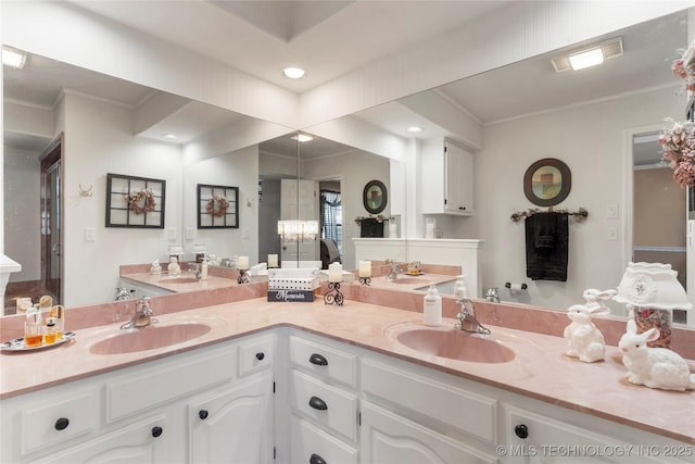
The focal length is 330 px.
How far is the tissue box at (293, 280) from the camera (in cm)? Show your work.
Opposite edges: (268, 280), (319, 280)
Physical size ~ 32.3 cm
Size in pixels = 319 - 268 = 51 px
Distance = focal length * physical size / size in pixels = 330 * 32.3 / 51 = 209.0 cm
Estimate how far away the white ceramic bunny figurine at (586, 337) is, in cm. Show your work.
Opposite edges: (584, 304), (584, 362)
Physical size ~ 19.2 cm
Size in pixels = 362 - 304 = 58 px
Distance = focal length * physical size / size in pixels = 330 * 19.2 / 58 = 109.2 cm
